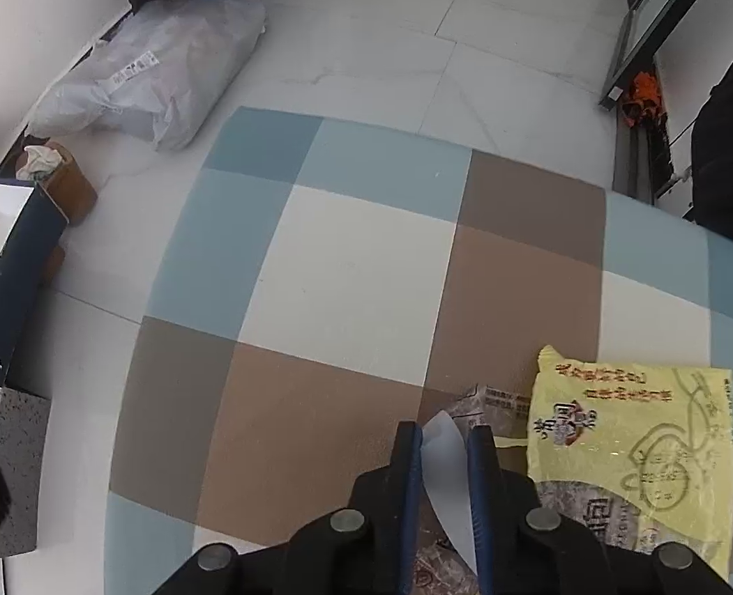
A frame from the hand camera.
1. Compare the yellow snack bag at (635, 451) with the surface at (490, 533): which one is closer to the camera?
the surface at (490, 533)
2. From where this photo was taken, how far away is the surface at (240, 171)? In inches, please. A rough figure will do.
6 inches
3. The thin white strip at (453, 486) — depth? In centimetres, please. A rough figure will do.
11 centimetres
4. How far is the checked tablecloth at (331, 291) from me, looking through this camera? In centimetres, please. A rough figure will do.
15 centimetres
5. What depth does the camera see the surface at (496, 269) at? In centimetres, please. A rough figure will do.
15 centimetres
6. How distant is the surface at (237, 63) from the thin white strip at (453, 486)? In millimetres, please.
828 millimetres
